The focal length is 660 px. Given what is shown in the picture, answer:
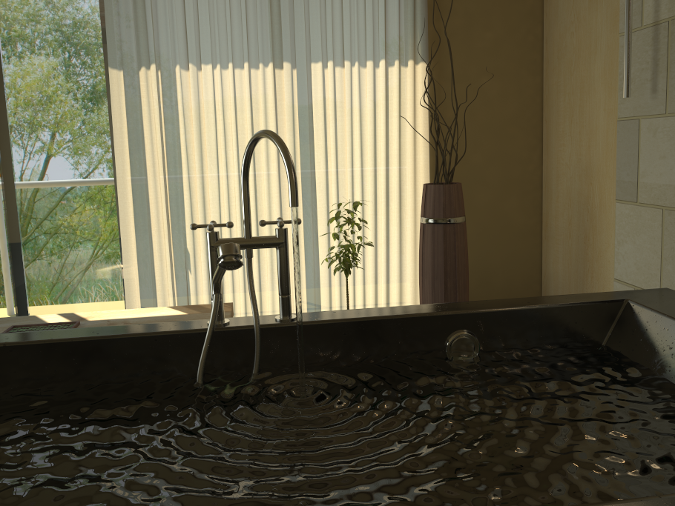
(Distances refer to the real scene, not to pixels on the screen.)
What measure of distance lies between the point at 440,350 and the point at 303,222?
2194mm

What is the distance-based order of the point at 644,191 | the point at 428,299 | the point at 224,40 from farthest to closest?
the point at 224,40 → the point at 428,299 → the point at 644,191

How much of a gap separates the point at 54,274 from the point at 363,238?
1.79 meters

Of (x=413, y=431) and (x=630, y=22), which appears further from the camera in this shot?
(x=630, y=22)

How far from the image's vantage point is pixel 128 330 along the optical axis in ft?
5.20

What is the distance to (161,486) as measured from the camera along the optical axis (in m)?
1.07

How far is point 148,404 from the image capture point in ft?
4.62

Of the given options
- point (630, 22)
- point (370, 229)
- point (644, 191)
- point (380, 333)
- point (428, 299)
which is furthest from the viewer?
point (370, 229)

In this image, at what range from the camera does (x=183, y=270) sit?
3.71m

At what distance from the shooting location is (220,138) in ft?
11.9

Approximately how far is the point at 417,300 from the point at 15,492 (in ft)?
9.84

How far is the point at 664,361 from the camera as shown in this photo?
1.46 metres

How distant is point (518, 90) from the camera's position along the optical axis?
381 centimetres

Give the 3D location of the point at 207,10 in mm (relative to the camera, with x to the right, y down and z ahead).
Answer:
(-697, -1299, 3514)

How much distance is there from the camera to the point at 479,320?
64.7 inches

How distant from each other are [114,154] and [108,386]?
8.20 feet

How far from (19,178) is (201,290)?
3.92 feet

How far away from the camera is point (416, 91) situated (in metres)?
3.70

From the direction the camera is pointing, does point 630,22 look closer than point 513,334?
No

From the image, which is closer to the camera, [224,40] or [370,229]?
[224,40]

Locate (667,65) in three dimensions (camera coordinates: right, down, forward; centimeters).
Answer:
(109, -62, 213)

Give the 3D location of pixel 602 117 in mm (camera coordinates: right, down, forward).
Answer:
(1299, -665, 3179)

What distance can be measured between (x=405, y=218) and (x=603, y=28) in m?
1.42
